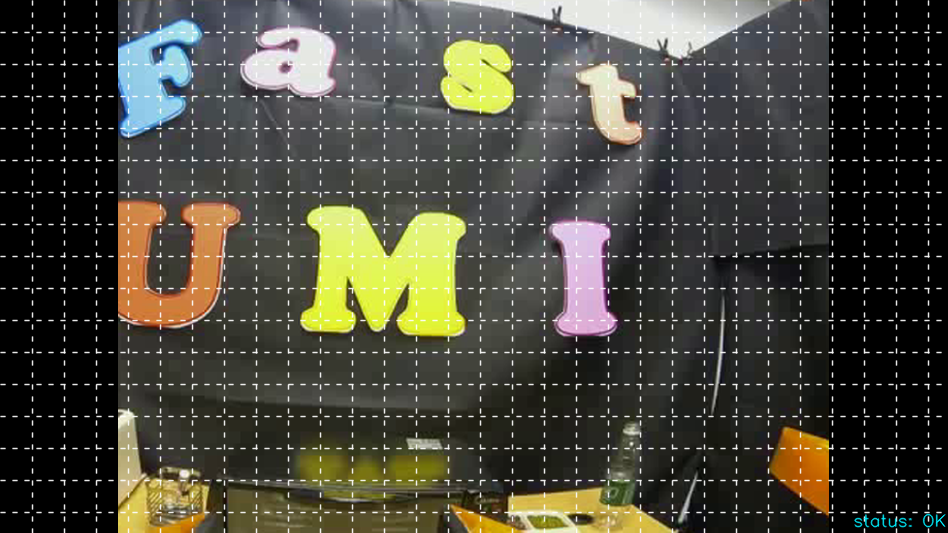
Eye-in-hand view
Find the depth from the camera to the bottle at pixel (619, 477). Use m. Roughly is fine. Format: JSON {"result_m": 0.68}
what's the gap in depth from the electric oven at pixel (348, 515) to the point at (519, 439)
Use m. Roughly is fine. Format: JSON {"result_m": 0.52}
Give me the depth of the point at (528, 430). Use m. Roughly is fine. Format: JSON {"result_m": 0.96}
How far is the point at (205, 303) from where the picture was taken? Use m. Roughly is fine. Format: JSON {"result_m": 0.81}
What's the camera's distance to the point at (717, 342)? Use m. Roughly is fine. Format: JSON {"result_m": 1.11}
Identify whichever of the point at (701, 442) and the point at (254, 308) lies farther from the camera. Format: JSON {"result": "point at (701, 442)"}
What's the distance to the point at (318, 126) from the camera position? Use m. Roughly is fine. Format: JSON {"result_m": 0.96}
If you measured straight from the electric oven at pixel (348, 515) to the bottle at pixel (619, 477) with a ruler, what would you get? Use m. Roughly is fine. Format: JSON {"result_m": 0.45}
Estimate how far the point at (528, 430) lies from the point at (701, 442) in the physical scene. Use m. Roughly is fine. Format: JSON {"result_m": 0.51}
